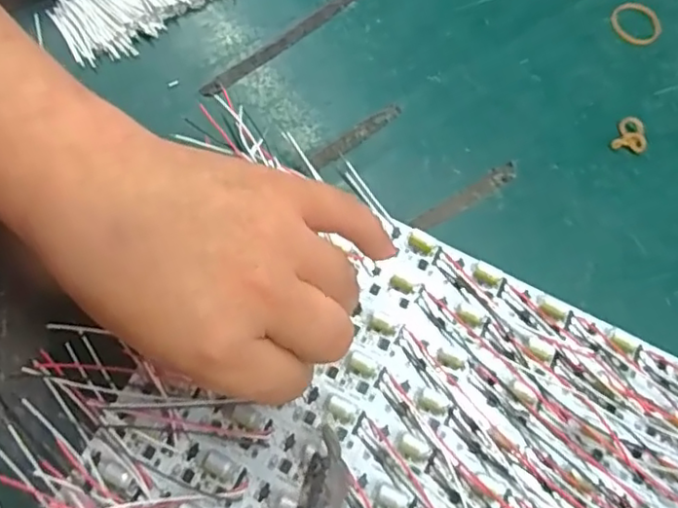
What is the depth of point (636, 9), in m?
0.371
